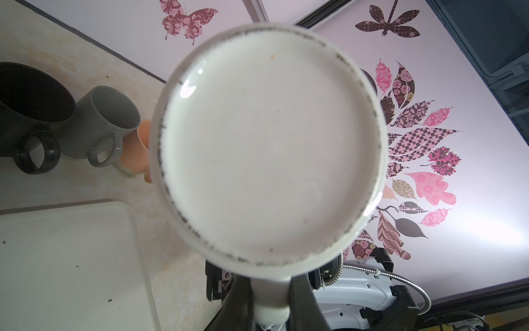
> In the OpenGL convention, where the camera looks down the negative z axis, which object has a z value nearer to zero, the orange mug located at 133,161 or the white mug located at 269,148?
the white mug
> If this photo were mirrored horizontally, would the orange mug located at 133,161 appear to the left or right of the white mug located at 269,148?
right
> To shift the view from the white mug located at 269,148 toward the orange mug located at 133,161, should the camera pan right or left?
left
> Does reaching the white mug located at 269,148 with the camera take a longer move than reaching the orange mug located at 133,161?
no
